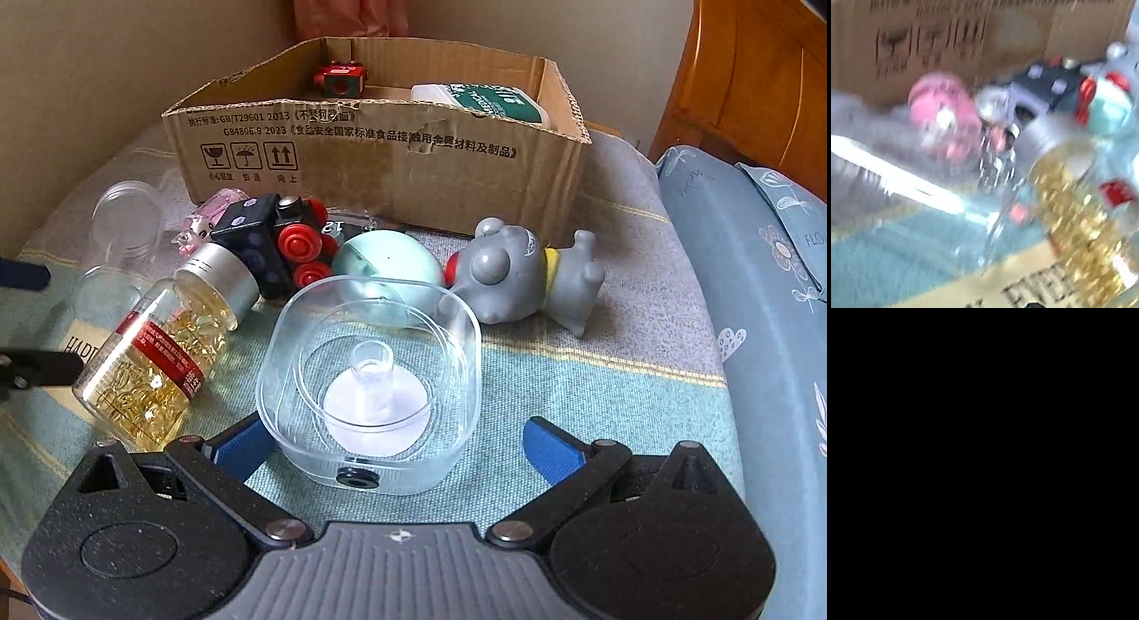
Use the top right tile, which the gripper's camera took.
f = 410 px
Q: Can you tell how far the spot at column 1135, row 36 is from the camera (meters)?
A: 0.414 m
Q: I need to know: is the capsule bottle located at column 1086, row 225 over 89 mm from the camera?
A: Yep
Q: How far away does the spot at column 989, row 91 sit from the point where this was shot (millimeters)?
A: 254 mm
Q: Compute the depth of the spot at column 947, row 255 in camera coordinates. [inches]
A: 6.9 in
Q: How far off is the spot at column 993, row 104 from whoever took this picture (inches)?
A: 9.7 in
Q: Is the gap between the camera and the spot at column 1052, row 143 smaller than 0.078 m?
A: Nope
